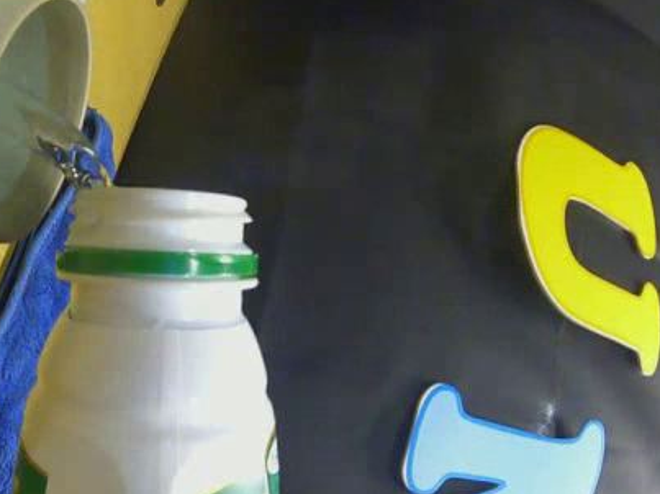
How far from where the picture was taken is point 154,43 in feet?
1.69

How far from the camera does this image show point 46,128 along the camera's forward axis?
105 millimetres

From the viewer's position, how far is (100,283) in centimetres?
7.9

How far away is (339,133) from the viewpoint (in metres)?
0.58

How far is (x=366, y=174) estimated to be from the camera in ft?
1.86

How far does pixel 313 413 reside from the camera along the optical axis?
457 mm

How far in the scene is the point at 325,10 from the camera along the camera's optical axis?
0.61 meters

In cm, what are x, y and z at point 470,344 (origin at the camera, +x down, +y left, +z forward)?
(10.6, -15.2, 52.6)

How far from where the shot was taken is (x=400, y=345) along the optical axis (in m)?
0.50

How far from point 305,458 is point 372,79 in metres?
0.49

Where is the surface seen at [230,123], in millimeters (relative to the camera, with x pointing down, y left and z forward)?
(-155, 101, 554)

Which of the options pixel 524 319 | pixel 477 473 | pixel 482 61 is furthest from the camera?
pixel 482 61

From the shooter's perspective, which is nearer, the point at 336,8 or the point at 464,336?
the point at 464,336

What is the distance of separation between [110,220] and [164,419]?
39 mm

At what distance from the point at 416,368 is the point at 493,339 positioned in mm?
102

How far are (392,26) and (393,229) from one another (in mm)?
304

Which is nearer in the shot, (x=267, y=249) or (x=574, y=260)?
(x=267, y=249)

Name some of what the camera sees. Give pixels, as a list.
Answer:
- white plastic water bottle (144, 486)
